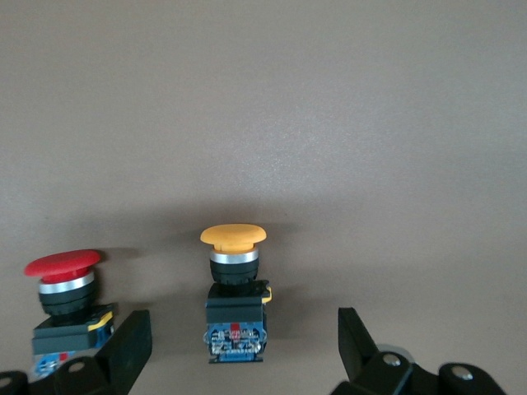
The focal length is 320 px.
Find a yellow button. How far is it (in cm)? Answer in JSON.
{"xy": [233, 238], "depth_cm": 19.1}
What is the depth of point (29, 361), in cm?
21.4
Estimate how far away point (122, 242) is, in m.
0.21
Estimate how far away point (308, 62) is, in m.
0.21
